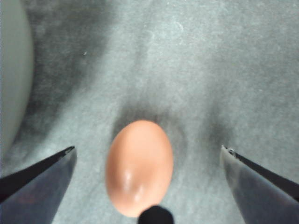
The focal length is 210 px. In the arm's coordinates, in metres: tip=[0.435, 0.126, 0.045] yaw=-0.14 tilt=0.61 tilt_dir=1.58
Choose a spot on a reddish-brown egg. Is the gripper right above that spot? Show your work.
Reddish-brown egg: pixel (140, 168)
Spot straight below the gripper: (153, 151)
Offset right in the image ≈ -0.007 m
Offset up in the image ≈ -0.010 m
Image right, in the arm's axes = (cos(yaw), sin(yaw)) = (cos(-0.14), sin(-0.14)) = (0.990, -0.140)
Image up, in the arm's axes = (-sin(yaw), cos(yaw)) = (0.140, 0.990)
Move = offset right × image right + offset up × image up = -0.007 × (0.990, -0.140) + (-0.010) × (0.140, 0.990) = (-0.008, -0.009) m
New position = tip + move = (0.435, 0.126) + (-0.008, -0.009) = (0.427, 0.117) m
Distance to move = √((-0.008)² + (-0.009)²) = 0.012 m
Lined up (within 0.02 m)? 0.012 < 0.02, so yes
